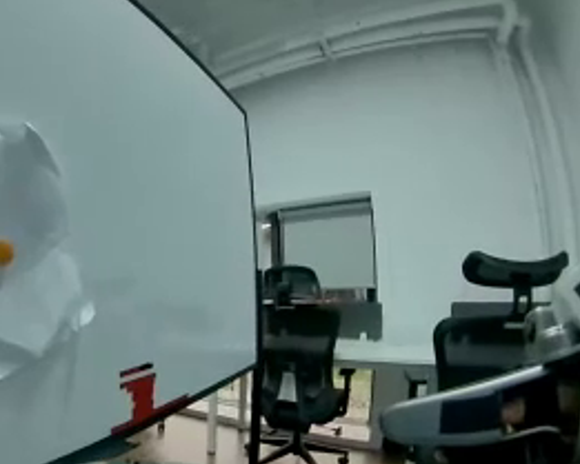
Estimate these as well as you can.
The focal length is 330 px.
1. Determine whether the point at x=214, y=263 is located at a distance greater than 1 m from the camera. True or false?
False.
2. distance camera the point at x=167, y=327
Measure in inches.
~23.6 in.
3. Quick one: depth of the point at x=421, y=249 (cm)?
~247.1 cm.
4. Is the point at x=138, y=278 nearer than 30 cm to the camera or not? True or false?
False.
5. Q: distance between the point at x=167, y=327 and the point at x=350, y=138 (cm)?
~242.7 cm.
